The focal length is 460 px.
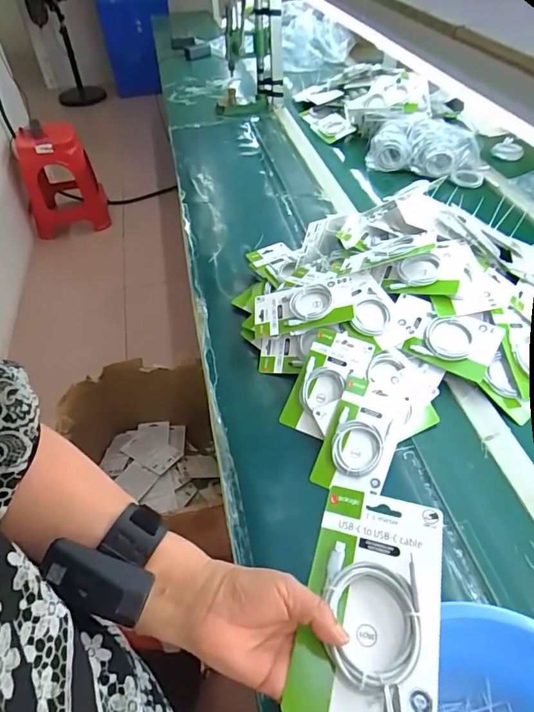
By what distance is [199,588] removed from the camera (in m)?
0.332

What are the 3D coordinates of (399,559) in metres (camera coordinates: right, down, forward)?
(0.110, 0.170, 0.384)

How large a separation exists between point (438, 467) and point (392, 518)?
32.4cm

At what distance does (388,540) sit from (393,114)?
1552 millimetres

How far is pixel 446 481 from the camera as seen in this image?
2.234 feet

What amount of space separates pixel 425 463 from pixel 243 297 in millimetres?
505

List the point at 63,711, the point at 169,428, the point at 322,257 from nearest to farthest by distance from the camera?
the point at 63,711 → the point at 322,257 → the point at 169,428

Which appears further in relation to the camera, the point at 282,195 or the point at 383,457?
the point at 282,195

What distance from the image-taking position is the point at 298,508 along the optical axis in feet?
2.173

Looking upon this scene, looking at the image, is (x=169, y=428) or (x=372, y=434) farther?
(x=169, y=428)

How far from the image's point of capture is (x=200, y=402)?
146.9cm

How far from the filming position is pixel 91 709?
23.9 centimetres

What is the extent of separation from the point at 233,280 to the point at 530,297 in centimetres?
60.3

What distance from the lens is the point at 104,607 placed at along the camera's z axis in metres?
0.284

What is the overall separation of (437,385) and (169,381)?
846 mm

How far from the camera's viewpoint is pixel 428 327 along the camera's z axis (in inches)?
31.60

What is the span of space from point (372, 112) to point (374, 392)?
1.292 metres

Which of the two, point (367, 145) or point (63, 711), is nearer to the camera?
point (63, 711)

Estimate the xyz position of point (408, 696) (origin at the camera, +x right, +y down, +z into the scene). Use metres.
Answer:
(0.097, 0.232, 0.315)

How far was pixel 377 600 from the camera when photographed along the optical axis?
1.189 ft

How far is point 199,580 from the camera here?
334mm

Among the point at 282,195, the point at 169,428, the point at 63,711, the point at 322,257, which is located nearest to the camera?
the point at 63,711

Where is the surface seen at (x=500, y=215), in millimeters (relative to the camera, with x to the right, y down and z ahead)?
(525, -314, 1035)
